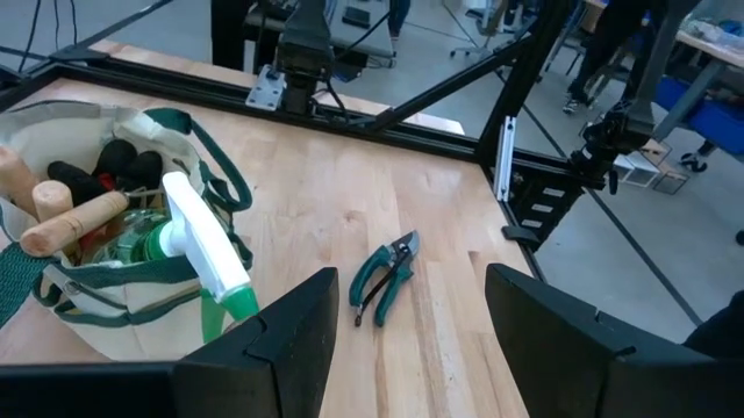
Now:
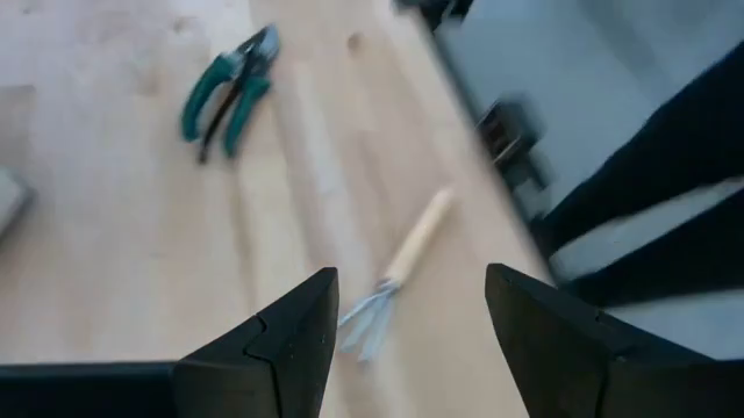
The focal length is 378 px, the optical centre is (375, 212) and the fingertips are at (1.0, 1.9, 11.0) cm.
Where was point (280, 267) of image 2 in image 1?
out of view
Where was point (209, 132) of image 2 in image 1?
[366, 302]
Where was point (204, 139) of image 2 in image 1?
[362, 307]
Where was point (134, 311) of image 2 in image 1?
out of view
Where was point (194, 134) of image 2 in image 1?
[357, 301]
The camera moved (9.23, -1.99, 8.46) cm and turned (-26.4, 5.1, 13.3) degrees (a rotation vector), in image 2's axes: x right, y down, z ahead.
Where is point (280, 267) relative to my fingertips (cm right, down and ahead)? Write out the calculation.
In image 1: out of view, so can't triangulate
Depth by eye ~ 27.5 cm
Right of the camera = (x - centre x) * depth / focal length = (280 - 375) * 27.5 / 378 = -6.9 cm
Down from the camera = (y - centre y) * depth / focal length = (267 - 212) * 27.5 / 378 = 4.0 cm
Offset = (right, down, depth) - fingertips = (-6.9, 4.0, 27.5) - (1.0, 1.9, 11.0) = (-7.9, 2.1, 16.5) cm
Between the fingers? no
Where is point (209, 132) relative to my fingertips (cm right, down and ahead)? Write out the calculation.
In image 1: (366, 302)
Lens distortion: small
With the camera's turn undone = (366, 302) rotated by (26.4, -5.1, -13.3) degrees = (332, 130)
Disparity in x = 332 - 209 = 123 px
Pixels from centre = 332 - 375 = -43 px
Depth = (focal length * move right - pixels from centre * move ahead) / disparity = (378 * 9.23 - (-43) * 8.46) / 123 = (3488.94 - (-363.78)) / 123 = 3852.72 / 123 = 31.3 cm
Right of the camera = (x - centre x) * depth / focal length = (209 - 375) * 31.3 / 378 = -13.7 cm
Down from the camera = (y - centre y) * depth / focal length = (132 - 212) * 31.3 / 378 = -6.6 cm
Offset = (right, down, depth) - fingertips = (-13.7, -6.6, 31.3) - (1.0, 1.9, 11.0) = (-14.7, -8.5, 20.3) cm
Between the fingers? no
